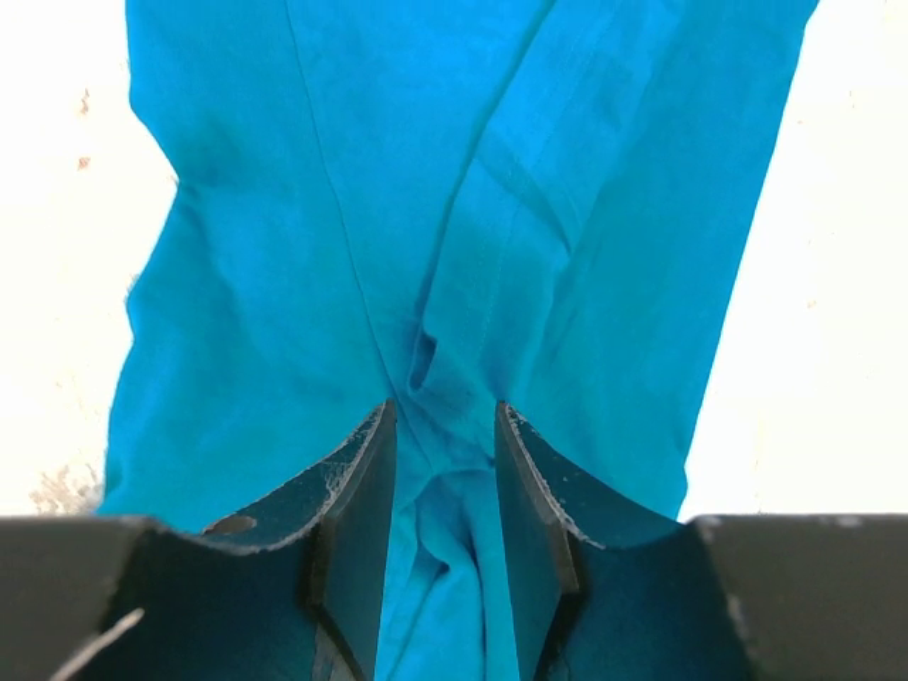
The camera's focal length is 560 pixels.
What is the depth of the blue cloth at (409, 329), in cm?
19.2
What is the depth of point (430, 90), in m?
0.183
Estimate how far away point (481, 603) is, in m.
0.191
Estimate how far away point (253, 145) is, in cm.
15.6
